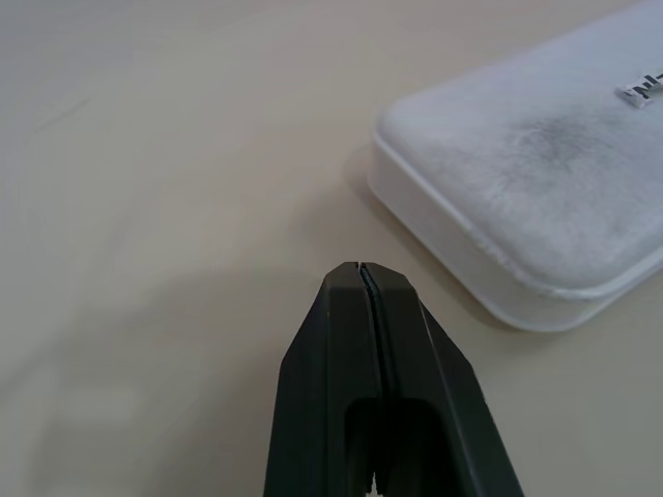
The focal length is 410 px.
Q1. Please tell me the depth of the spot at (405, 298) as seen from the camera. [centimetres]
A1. 7.4

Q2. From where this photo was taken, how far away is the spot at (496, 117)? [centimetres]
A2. 11.5

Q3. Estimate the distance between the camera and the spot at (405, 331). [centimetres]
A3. 6.6

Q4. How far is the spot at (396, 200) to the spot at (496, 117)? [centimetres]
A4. 3.7

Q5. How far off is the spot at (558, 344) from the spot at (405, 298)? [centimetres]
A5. 6.2

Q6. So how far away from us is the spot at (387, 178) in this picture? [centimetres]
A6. 12.0

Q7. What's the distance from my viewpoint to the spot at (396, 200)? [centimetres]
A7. 12.1

